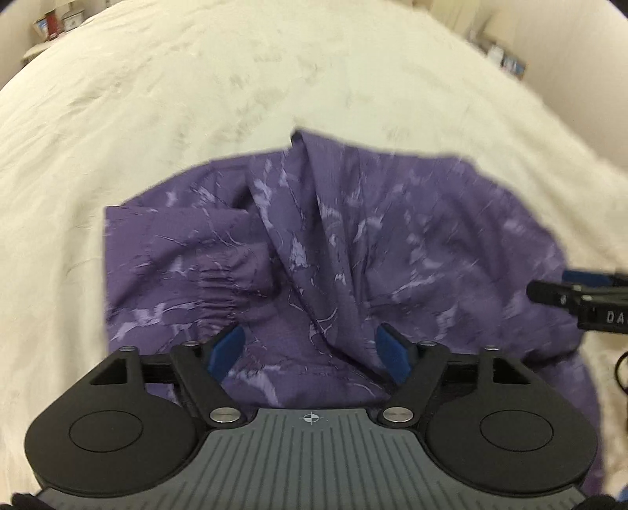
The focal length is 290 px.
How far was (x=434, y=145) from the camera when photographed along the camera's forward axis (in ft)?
1.061

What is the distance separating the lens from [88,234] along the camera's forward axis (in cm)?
17.0

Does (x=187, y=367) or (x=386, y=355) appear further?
(x=386, y=355)

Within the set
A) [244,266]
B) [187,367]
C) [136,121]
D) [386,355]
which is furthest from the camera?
[136,121]

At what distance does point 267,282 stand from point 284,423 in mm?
120

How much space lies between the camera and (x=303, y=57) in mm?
401

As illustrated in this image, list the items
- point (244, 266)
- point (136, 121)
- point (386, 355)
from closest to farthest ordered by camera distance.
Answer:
1. point (386, 355)
2. point (244, 266)
3. point (136, 121)

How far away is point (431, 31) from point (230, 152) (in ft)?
3.356

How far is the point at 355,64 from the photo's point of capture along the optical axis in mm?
421

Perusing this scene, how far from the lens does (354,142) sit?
11.41 inches

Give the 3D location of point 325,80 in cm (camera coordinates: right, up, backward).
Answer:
(1.4, 26.4, -36.1)

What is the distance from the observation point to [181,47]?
13.99 inches

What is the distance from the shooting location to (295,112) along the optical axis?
30.1 cm

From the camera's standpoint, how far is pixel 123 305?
153 millimetres

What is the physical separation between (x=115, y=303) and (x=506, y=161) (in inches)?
19.35

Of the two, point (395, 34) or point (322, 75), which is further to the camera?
point (395, 34)

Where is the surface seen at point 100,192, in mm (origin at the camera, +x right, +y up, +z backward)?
(-188, 60, -194)

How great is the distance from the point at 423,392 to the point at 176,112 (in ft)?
1.096

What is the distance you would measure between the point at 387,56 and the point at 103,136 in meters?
0.544

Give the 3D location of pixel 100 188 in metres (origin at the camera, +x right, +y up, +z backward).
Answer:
(-0.190, 0.064, -0.196)

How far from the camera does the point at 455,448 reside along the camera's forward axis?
46 millimetres

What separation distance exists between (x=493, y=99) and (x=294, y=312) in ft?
2.117

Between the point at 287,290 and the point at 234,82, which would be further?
the point at 234,82
